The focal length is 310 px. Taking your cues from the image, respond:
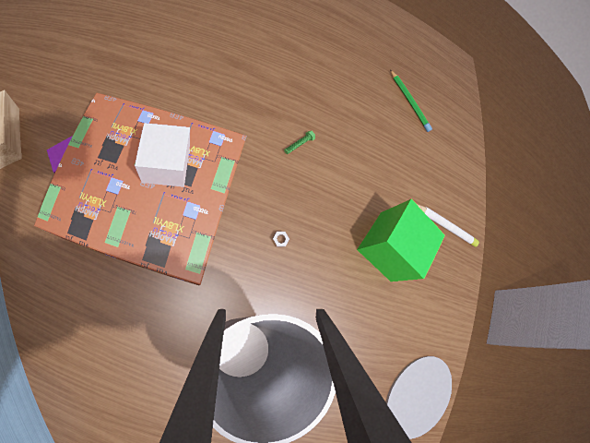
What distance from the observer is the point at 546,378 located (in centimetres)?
139.3

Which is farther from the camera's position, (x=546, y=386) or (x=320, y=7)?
(x=546, y=386)

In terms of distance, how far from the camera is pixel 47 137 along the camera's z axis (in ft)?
0.724

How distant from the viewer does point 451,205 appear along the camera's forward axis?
0.359 m

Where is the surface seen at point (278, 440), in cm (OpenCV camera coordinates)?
(-0.6, 12.1, 13.9)

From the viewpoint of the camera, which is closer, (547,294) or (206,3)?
(206,3)

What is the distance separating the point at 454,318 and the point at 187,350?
29.9 centimetres

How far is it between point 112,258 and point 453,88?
1.719 ft

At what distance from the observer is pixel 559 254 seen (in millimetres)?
1655

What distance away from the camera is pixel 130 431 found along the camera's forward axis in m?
0.193

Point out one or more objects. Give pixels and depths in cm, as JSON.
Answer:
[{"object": "coaster", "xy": [420, 395], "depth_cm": 28.5}, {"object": "nut", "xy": [284, 237], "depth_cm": 27.3}, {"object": "cube", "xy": [402, 243], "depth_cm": 25.6}, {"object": "box", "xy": [131, 208], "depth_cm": 18.8}, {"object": "block", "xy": [163, 154], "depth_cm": 17.3}, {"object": "bolt", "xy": [300, 141], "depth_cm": 29.7}]

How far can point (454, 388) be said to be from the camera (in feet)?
1.007

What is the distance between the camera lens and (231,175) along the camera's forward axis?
0.216 m

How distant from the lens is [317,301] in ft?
0.901

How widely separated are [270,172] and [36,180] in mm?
228

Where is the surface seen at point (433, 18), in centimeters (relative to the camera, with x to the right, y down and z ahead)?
(104.4, -144.4, 173.8)

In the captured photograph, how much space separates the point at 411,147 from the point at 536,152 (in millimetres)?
2283

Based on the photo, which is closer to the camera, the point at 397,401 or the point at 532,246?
the point at 397,401
